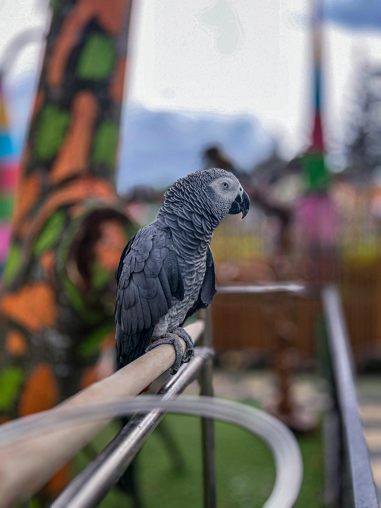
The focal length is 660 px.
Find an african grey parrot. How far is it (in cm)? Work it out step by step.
Position in the image: (173, 264)
Edges: (120, 367), (216, 168)
Size in pixels = √((216 − 120)² + (367 − 168)²) = 221 px
True size ≈ 27.0 cm
Depth = focal length × true size / size in pixels = 660 × 27.0 / 221 = 80.6 cm
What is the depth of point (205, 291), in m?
0.853
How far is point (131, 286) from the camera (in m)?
0.795
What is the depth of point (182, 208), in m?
0.802
